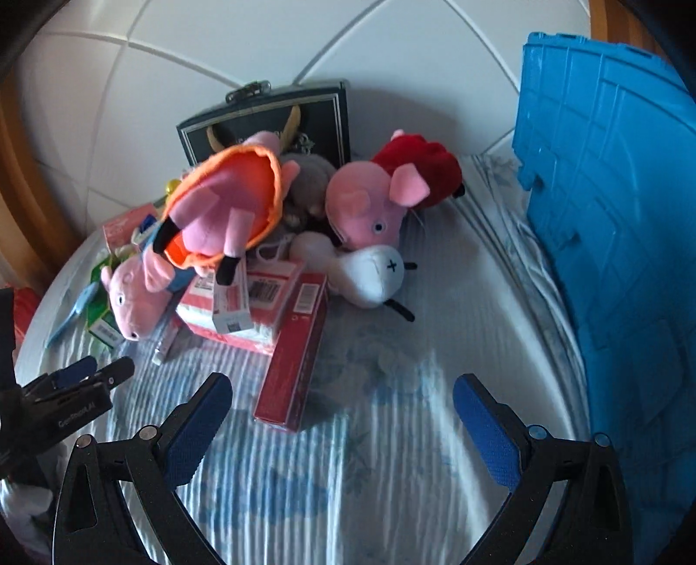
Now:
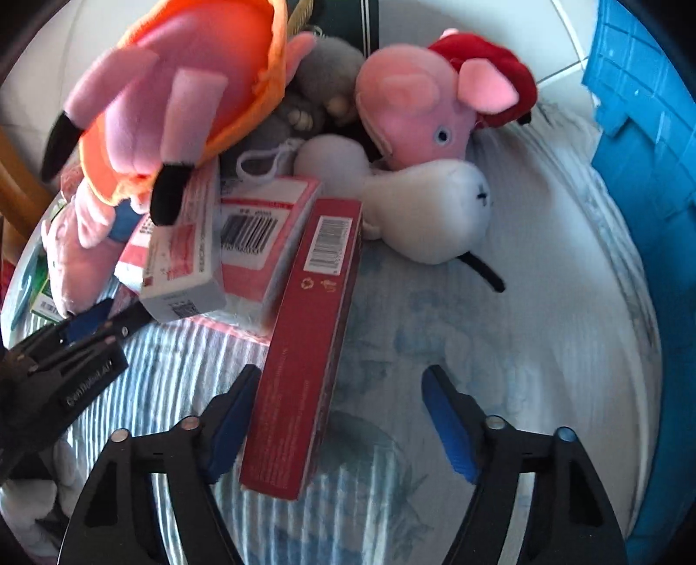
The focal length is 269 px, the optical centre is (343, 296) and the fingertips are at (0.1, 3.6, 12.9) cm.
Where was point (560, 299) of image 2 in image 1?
[466, 323]
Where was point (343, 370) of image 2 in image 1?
[316, 370]
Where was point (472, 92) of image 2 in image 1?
[398, 194]
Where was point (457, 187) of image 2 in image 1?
[375, 263]
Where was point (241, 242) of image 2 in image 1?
[261, 296]
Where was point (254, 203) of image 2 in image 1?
[267, 275]
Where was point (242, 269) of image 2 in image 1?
[261, 310]
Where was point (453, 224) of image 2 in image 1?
[375, 284]
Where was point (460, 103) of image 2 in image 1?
[391, 202]
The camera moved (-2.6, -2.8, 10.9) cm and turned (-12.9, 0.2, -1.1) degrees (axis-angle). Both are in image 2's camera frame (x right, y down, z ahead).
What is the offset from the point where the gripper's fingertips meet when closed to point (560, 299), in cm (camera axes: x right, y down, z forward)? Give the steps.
In image 1: (466, 323)
Lens distortion: too large to triangulate
Depth ≈ 14.2 cm
Right of the camera ≈ 15.2 cm
Down from the camera ≈ 0.2 cm
Offset = (right, down, depth) - fingertips = (15.2, 0.2, 14.2) - (0.1, 3.6, 12.9) = (15.1, -3.4, 1.3) cm
Would closing now pinch that exact spot? no
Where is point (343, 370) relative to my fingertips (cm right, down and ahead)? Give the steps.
In image 1: (316, 370)
Lens distortion: small
Corrected for the turn = (316, 370) rotated by (12.9, -0.2, 1.1) degrees = (315, 307)
Shift in y = 307 - 370 = -63 px
Pixels from centre = 307 - 296 = 11 px
Depth = (focal length * move down - pixels from centre * move ahead) / shift = (269 * (-2.8) - 11 * 10.9) / (-63) = (-753.2 - 119.9) / (-63) = -873.1 / (-63) = 13.9 cm
Right of the camera = (x - centre x) * depth / focal length = (343 - 343) * 13.9 / 269 = 0.0 cm
Down from the camera = (y - centre y) * depth / focal length = (370 - 296) * 13.9 / 269 = 3.8 cm
Offset = (right, down, depth) - fingertips = (0.0, 3.8, 13.9) - (0.1, 3.6, 12.9) = (-0.1, 0.2, 1.0) cm
Would closing now pinch that exact spot? maybe
